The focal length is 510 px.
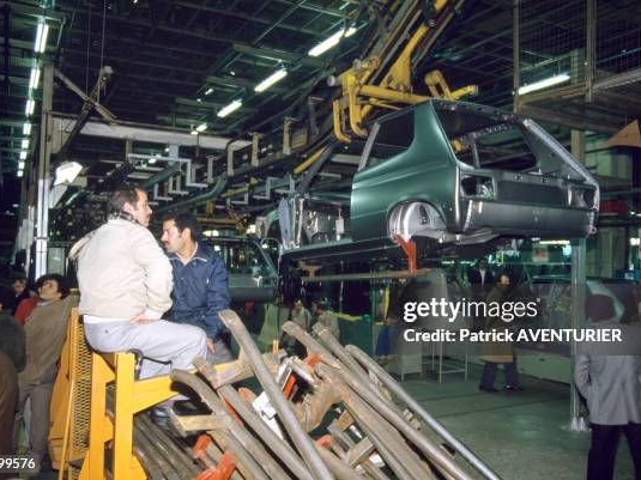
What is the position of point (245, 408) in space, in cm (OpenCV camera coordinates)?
(-32, 71, 217)

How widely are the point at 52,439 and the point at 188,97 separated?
422 inches

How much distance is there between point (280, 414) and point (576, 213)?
368 cm

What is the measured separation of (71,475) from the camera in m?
3.97

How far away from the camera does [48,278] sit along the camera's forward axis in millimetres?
5263

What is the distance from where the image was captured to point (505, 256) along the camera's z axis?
13.0 meters

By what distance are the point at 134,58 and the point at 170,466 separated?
1111 centimetres

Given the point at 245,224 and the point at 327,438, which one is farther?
the point at 245,224

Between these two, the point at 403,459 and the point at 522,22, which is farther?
the point at 522,22

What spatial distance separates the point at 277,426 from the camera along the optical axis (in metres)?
2.45

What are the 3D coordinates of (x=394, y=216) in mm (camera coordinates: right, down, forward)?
(696, -224, 4808)

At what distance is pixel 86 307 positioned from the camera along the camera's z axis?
3.00 m

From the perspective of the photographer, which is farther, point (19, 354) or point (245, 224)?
point (245, 224)

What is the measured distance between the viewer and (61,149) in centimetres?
704

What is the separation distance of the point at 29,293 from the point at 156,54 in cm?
680

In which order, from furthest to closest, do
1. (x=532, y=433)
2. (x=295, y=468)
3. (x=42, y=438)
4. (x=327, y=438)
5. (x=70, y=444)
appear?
(x=532, y=433)
(x=42, y=438)
(x=70, y=444)
(x=327, y=438)
(x=295, y=468)

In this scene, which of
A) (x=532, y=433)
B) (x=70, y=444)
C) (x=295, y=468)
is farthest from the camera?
(x=532, y=433)

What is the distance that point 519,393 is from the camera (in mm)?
8239

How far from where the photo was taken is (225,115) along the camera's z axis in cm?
1524

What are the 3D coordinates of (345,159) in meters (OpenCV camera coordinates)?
(0.43, -1.38, 8.86)

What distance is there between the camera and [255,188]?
31.7ft

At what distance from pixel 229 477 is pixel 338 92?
16.7 ft

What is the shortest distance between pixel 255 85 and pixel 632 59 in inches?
325
